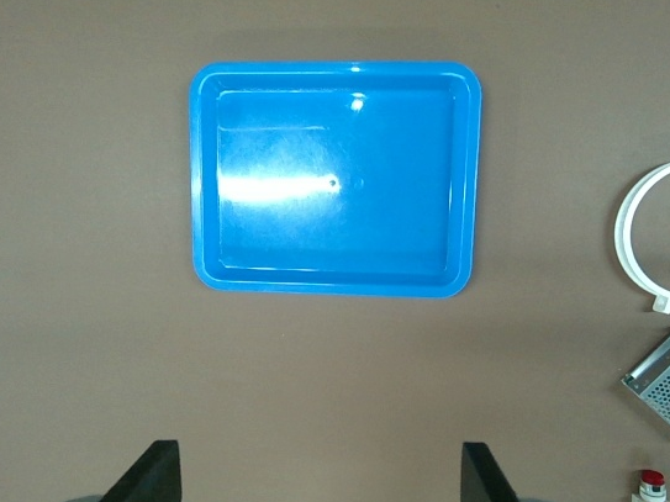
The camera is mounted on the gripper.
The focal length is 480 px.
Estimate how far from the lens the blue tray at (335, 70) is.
53.6 centimeters
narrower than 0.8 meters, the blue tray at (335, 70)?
Yep
